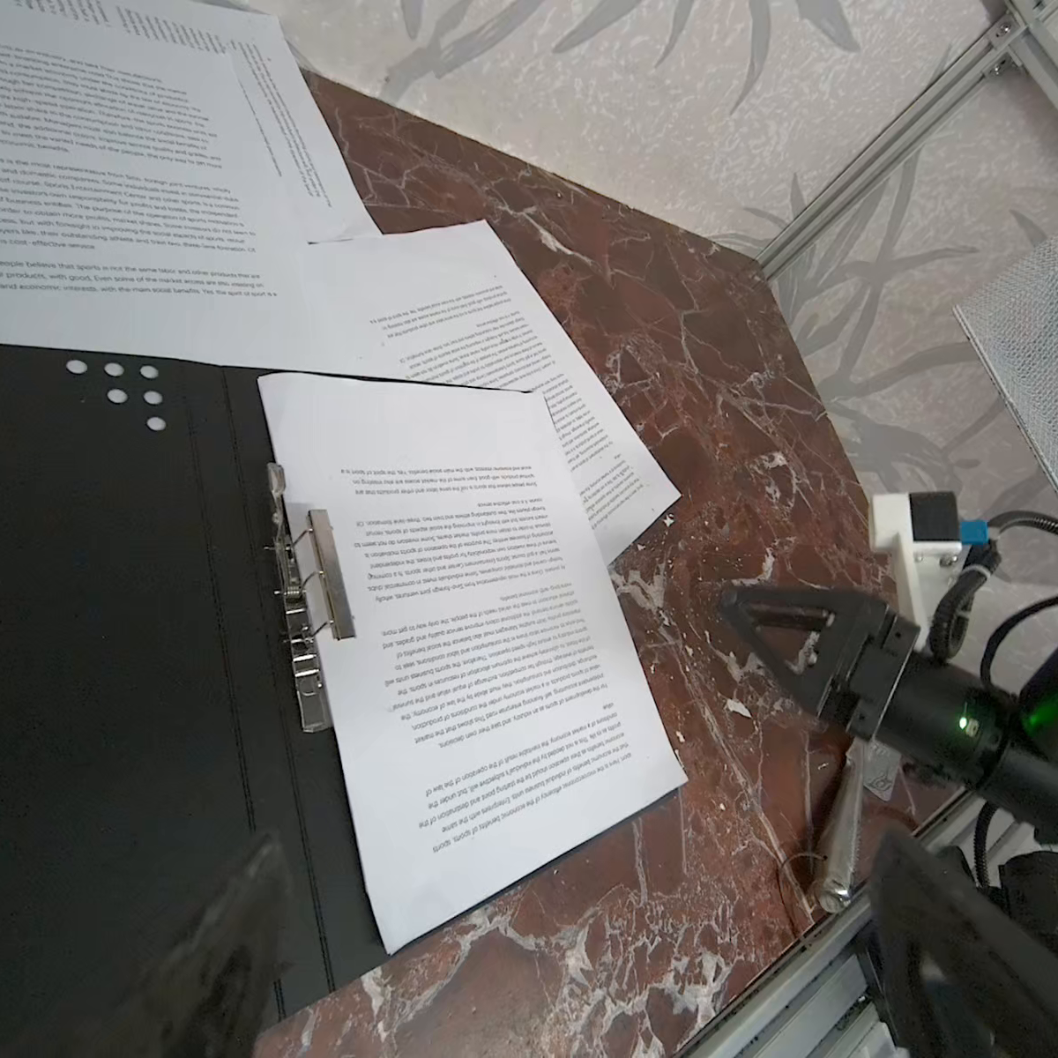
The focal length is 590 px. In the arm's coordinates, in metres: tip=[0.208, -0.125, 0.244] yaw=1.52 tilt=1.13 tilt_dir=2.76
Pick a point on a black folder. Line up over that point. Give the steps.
Black folder: at (19, 740)
Where the gripper would land: (265, 907)
Error right in the image ≈ -0.103 m
Error up in the image ≈ 0.052 m
Image right, in the arm's axes = (cos(yaw), sin(yaw)) = (cos(1.52), sin(1.52)) = (0.051, 0.999)
Image up, in the arm's axes = (-sin(yaw), cos(yaw)) = (-0.999, 0.051)
Move = error right × image right + error up × image up = -0.103 × (0.051, 0.999) + 0.052 × (-0.999, 0.051) = (-0.057, -0.100) m
Target = tip + move = (0.208, -0.125) + (-0.057, -0.100) = (0.151, -0.225) m
Distance to move = √((-0.057)² + (-0.100)²) = 0.115 m
Lined up to begin with (within 0.02 m)? 0.115 ≥ 0.02, so no
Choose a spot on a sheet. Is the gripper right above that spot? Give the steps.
Sheet: at (489, 699)
Where the gripper would land: (265, 907)
Error right in the image ≈ 0.099 m
Error up in the image ≈ 0.100 m
Image right, in the arm's axes = (cos(yaw), sin(yaw)) = (cos(1.52), sin(1.52)) = (0.051, 0.999)
Image up, in the arm's axes = (-sin(yaw), cos(yaw)) = (-0.999, 0.051)
Move = error right × image right + error up × image up = 0.099 × (0.051, 0.999) + 0.100 × (-0.999, 0.051) = (-0.095, 0.104) m
Target = tip + move = (0.208, -0.125) + (-0.095, 0.104) = (0.113, -0.021) m
Distance to move = √((-0.095)² + 0.104²) = 0.141 m
Lined up (within 0.02 m)? 0.141 ≥ 0.02, so no
